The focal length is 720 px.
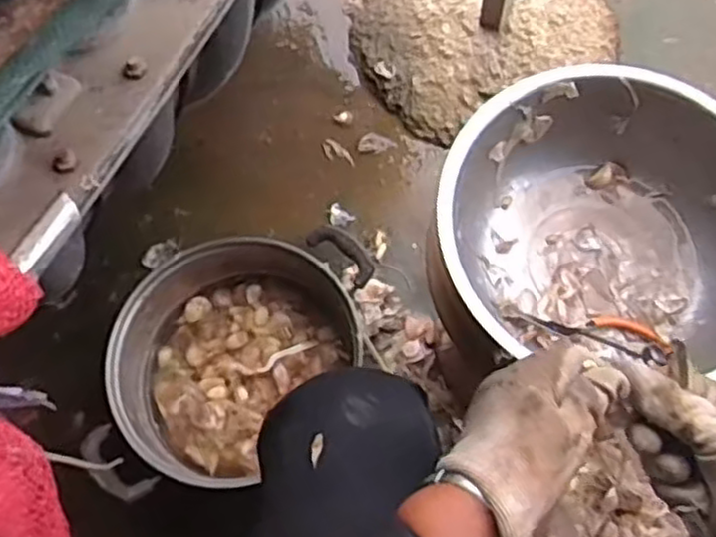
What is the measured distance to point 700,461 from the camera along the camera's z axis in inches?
16.18

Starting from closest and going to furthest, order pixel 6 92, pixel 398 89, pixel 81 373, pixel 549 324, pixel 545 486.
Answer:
1. pixel 545 486
2. pixel 6 92
3. pixel 549 324
4. pixel 81 373
5. pixel 398 89

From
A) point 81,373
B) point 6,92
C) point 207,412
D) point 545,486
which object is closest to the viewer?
point 545,486

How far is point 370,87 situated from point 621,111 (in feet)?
1.651

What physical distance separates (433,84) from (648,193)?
1.471ft

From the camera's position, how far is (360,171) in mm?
1076

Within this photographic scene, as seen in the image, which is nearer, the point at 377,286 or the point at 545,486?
the point at 545,486

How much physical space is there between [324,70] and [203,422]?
573 millimetres

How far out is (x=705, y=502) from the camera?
1.364ft

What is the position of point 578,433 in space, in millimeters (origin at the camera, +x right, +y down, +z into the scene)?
(121, 90, 391)

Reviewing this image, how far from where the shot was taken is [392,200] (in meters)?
1.054

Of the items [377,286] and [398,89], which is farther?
[398,89]

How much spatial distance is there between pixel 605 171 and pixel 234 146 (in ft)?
1.895

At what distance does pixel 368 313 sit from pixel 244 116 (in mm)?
371

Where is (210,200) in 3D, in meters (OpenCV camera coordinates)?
(-0.215, -0.101, 1.076)

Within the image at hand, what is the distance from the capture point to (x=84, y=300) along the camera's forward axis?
1021mm

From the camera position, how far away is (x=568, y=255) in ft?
2.355

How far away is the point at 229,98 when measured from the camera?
3.667 ft

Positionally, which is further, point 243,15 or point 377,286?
point 377,286

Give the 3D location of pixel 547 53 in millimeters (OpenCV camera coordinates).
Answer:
(295, -334, 1103)

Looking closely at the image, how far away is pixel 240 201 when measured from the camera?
1080 mm

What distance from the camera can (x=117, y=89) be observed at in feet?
1.668

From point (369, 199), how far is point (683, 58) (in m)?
0.664
